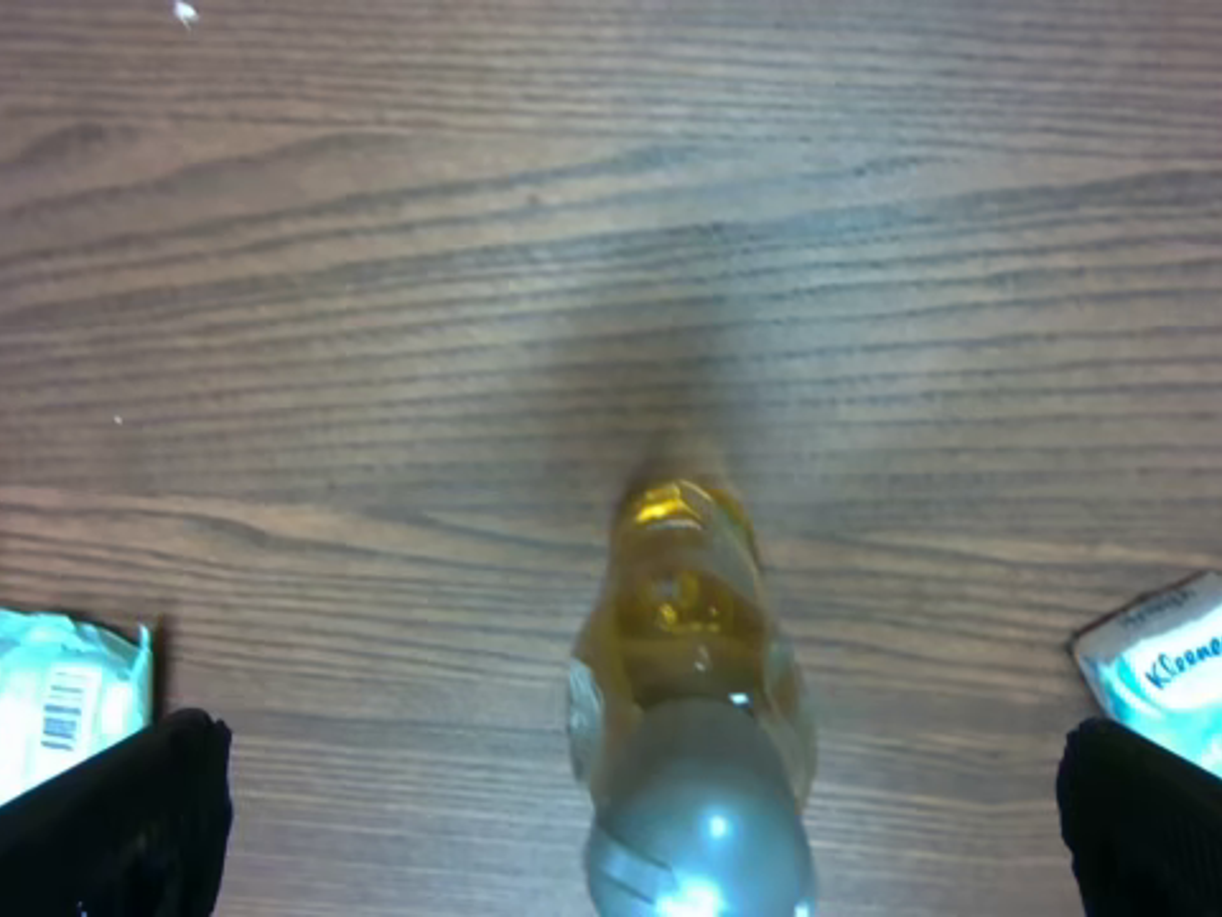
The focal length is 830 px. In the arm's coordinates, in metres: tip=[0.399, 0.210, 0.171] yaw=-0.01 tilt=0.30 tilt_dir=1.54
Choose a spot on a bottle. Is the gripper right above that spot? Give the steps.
Bottle: pixel (691, 724)
Spot straight below the gripper: (661, 494)
Gap right in the picture ≈ 0.004 m
Gap up in the picture ≈ -0.008 m
Picture right, in the arm's axes = (cos(yaw), sin(yaw)) = (cos(-0.01), sin(-0.01)) = (1.000, -0.010)
Picture up, in the arm's axes = (-sin(yaw), cos(yaw)) = (0.010, 1.000)
Move = gap right · picture right + gap up · picture up = 0.004 · (1.000, -0.010) + (-0.008) · (0.010, 1.000) = (0.004, -0.008) m
Goal = tip + move = (0.399, 0.210) + (0.004, -0.008) = (0.403, 0.202) m
Length of the move = √(0.004² + (-0.008)²) = 0.009 m
Lined up (within 0.02 m)? 0.009 < 0.02, so yes
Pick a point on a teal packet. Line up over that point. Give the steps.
Teal packet: pixel (1185, 661)
Spot straight below the gripper: (661, 494)
Gap right in the picture ≈ 0.156 m
Gap up in the picture ≈ -0.044 m
Picture right, in the arm's axes = (cos(yaw), sin(yaw)) = (cos(-0.01), sin(-0.01)) = (1.000, -0.010)
Picture up, in the arm's axes = (-sin(yaw), cos(yaw)) = (0.010, 1.000)
Move = gap right · picture right + gap up · picture up = 0.156 · (1.000, -0.010) + (-0.044) · (0.010, 1.000) = (0.156, -0.046) m
Goal = tip + move = (0.399, 0.210) + (0.156, -0.046) = (0.555, 0.164) m
Length of the move = √(0.156² + (-0.046)²) = 0.163 m
Already lined up (within 0.02 m)? 0.163 ≥ 0.02, so no
